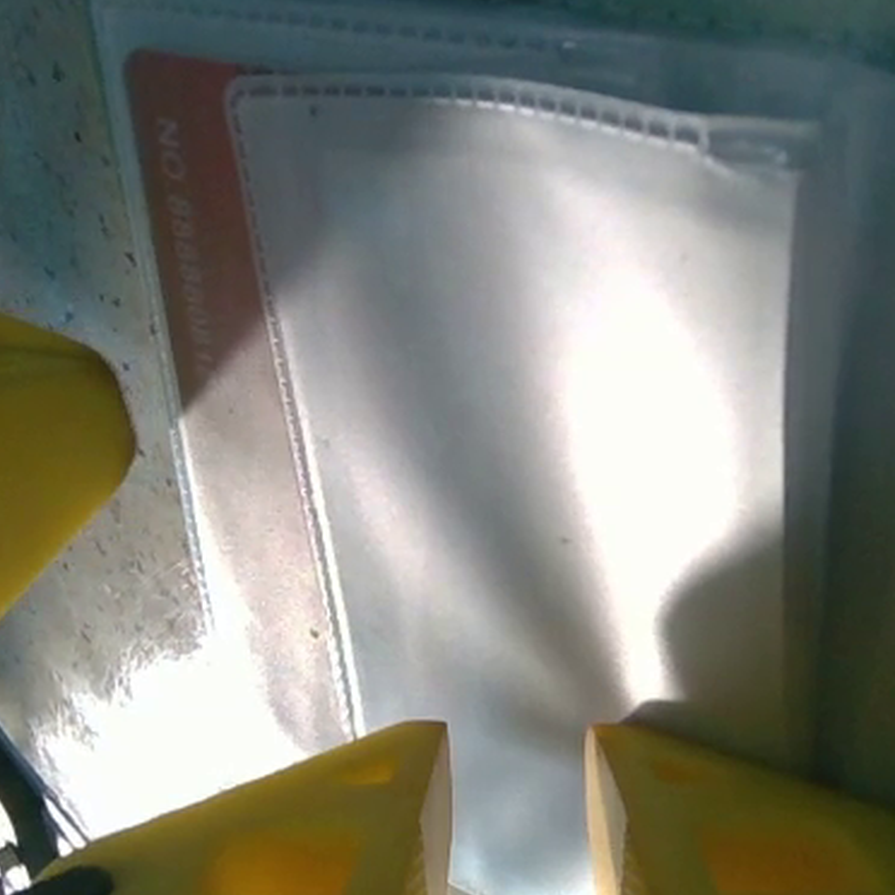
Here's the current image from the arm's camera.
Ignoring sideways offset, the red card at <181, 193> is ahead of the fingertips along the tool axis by 1.6 in.
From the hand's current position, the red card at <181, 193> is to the left.
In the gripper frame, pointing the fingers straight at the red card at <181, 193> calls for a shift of 1.5 in to the left and 1.9 in up.
